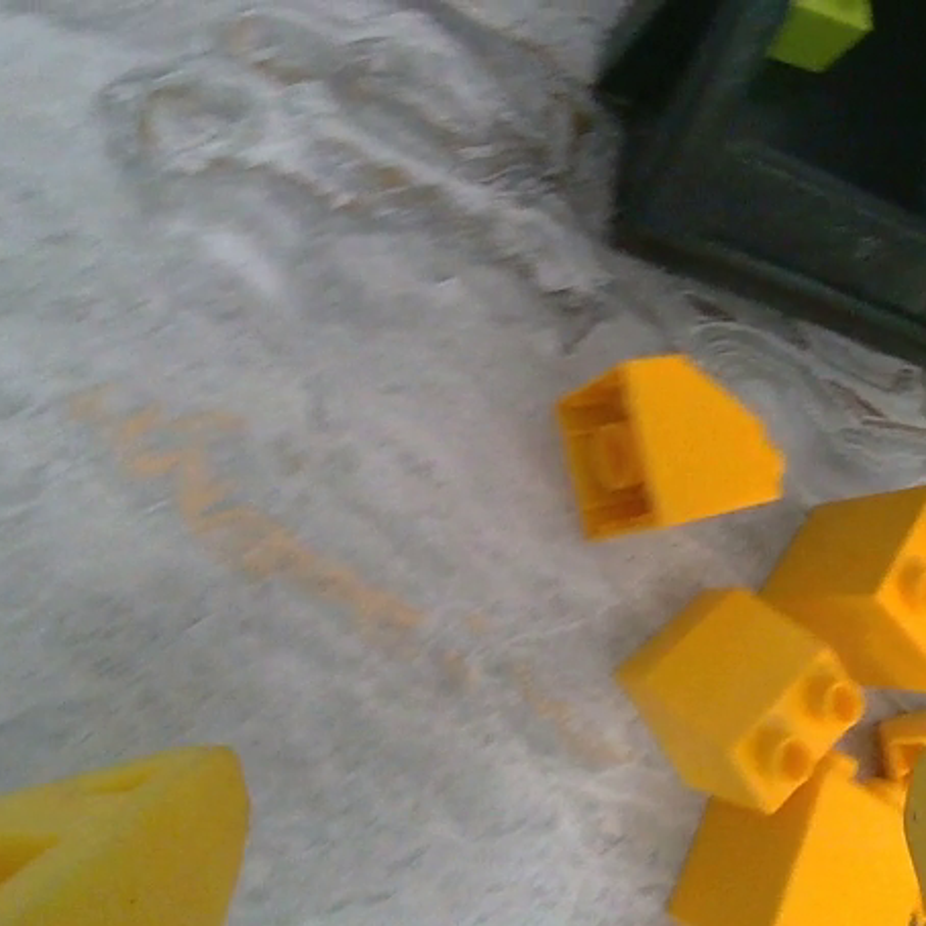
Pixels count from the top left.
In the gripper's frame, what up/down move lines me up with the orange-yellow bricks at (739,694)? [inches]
For the arm to point straight at the orange-yellow bricks at (739,694), its up/down shift in the gripper's frame is 1.2 inches down.
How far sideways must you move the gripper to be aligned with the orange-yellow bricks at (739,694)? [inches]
Roughly 1.3 inches to the right for the orange-yellow bricks at (739,694).
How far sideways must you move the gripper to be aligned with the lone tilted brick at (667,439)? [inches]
Roughly 0.7 inches to the right for the lone tilted brick at (667,439).
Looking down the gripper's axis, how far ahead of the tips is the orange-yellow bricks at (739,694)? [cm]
Roughly 5.5 centimeters ahead of the tips.
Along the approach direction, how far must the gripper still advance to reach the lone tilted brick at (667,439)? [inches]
It's 2.7 inches.
